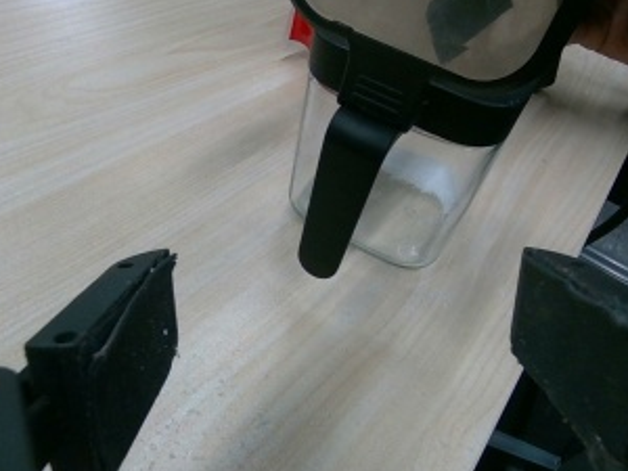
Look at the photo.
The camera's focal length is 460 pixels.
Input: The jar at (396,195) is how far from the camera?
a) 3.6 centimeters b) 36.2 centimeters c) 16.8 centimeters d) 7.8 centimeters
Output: c) 16.8 centimeters
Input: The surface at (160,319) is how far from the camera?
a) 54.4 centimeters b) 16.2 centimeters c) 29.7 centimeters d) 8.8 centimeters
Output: d) 8.8 centimeters
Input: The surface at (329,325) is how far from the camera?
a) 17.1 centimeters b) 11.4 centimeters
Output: a) 17.1 centimeters
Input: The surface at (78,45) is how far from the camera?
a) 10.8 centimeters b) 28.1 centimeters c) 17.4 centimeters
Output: b) 28.1 centimeters
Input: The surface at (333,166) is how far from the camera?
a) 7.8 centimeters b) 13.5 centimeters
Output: b) 13.5 centimeters
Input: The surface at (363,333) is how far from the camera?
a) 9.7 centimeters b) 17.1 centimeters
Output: b) 17.1 centimeters
